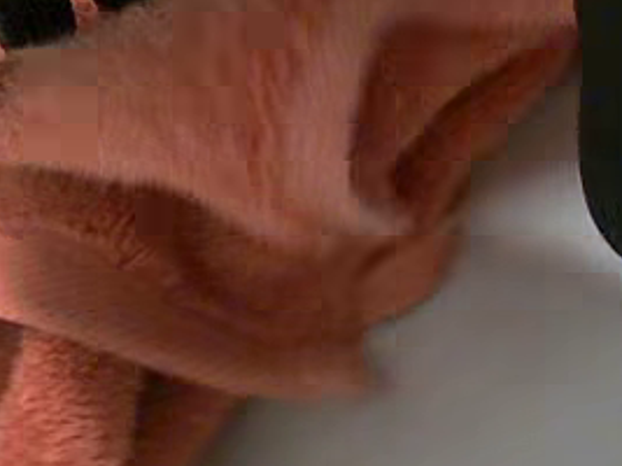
what depth is the point at 411,269 at
a: 176 millimetres b: 325 millimetres c: 95 millimetres d: 52 millimetres
=> a: 176 millimetres
The point at 343,446 is how far from the point at 320,394?
=> 12 millimetres
Depth estimate for the point at 376,387, please.
a: 167 millimetres b: 344 millimetres
=> a: 167 millimetres
Tell me if the point at 369,380 is beyond 100 millimetres from the camera.
a: No b: Yes
=> b: Yes
Are the camera and the point at 320,394 separated by more than 290 millimetres?
a: No b: Yes
=> a: No
i need the depth for the point at 343,446
a: 315 millimetres b: 43 millimetres c: 83 millimetres d: 162 millimetres
=> d: 162 millimetres
